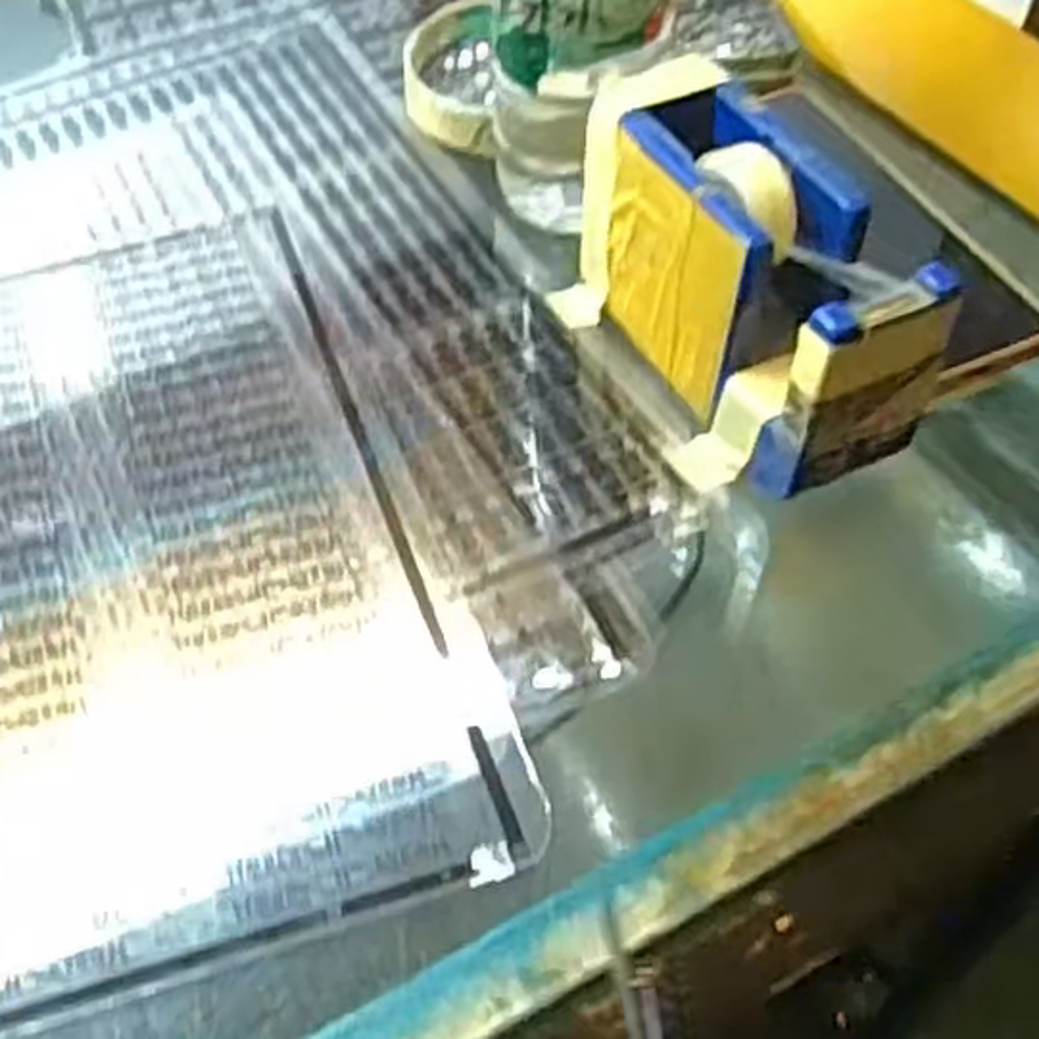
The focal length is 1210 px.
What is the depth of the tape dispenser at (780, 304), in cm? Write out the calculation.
Endpoints: (588, 126), (918, 428)
True size ≈ 14.4 cm
Apparent size = sqrt((918 - 588)^2 + (428 - 126)^2) = 447 px
Distance from the camera = focal length * true size / apparent size = 1210 * 14.4 / 447 = 39.0 cm
